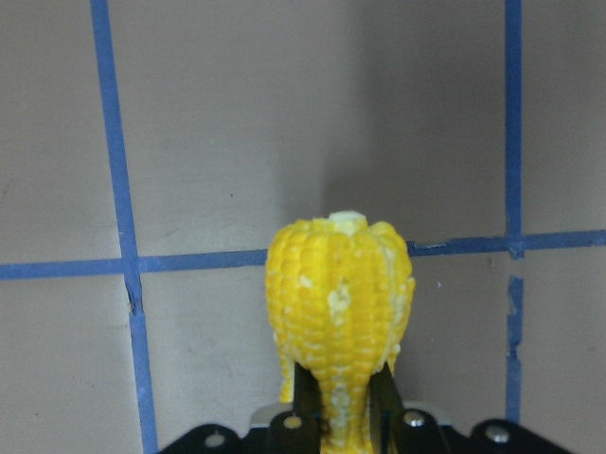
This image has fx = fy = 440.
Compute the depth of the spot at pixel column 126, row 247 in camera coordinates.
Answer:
26.8 cm.
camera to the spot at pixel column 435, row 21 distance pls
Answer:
25.4 cm.
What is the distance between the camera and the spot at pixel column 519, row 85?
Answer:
25.9 cm.
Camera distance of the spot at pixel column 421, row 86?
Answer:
25.9 cm.
